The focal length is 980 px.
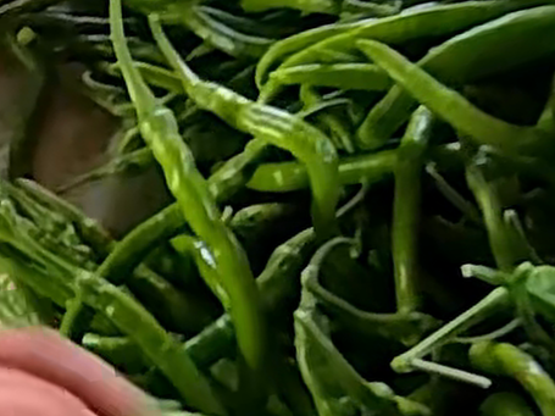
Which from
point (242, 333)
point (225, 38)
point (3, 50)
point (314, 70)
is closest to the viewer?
point (242, 333)

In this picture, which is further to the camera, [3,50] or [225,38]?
[3,50]

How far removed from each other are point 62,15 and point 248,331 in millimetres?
287

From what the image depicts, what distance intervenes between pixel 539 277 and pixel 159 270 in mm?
217

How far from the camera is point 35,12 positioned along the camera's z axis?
601 mm

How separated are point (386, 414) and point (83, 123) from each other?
0.312 metres

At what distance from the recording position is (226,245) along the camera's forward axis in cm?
40.7

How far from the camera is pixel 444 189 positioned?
43.9cm

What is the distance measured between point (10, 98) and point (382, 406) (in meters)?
0.348

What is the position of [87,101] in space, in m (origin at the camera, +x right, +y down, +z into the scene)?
(-0.120, -0.067, 0.608)

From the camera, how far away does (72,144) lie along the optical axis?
0.603m

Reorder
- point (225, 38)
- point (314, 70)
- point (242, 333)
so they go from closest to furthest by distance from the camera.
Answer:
point (242, 333) → point (314, 70) → point (225, 38)

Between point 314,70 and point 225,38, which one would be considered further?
point 225,38

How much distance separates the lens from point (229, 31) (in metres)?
0.541

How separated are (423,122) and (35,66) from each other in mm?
267

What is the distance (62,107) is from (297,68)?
0.199m

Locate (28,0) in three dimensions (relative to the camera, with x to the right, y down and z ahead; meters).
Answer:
(-0.155, -0.129, 0.599)

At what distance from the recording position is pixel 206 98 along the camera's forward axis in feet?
1.408

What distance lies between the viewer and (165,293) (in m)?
0.499

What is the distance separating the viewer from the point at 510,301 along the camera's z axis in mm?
348

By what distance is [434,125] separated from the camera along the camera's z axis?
17.62 inches

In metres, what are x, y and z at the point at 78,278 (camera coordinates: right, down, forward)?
(-0.085, 0.030, 0.416)
